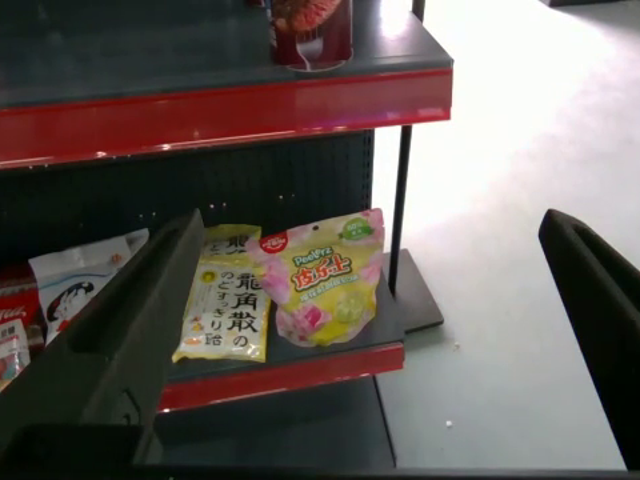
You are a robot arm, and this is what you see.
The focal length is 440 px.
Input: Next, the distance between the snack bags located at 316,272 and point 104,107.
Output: 32.8 centimetres
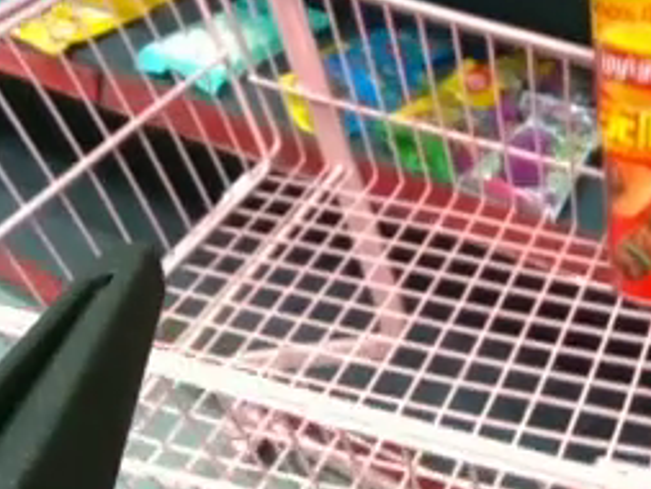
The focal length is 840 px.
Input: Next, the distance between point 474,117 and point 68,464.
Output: 78.4 centimetres
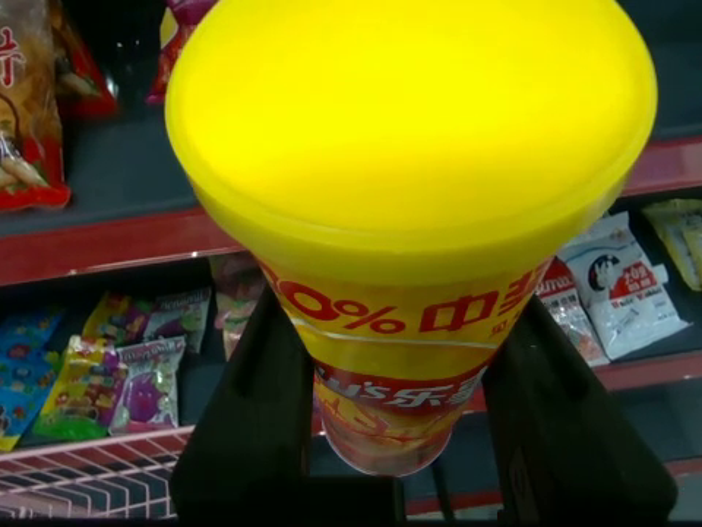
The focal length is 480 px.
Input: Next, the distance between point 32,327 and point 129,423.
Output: 28.9 centimetres
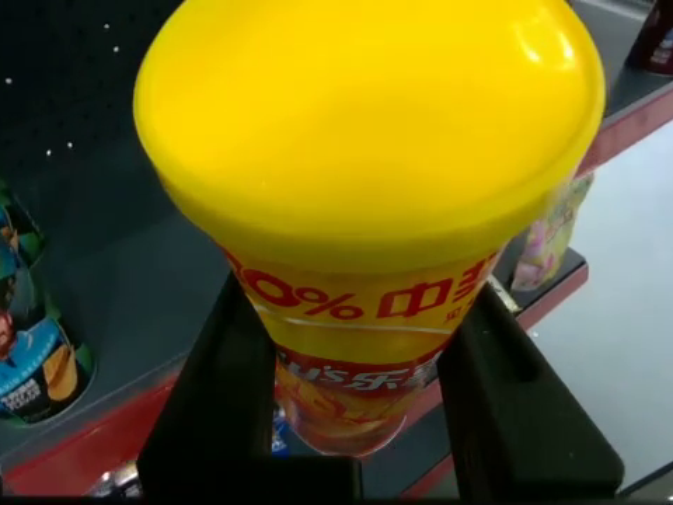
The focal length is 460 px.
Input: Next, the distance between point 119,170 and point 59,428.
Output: 26.1 centimetres
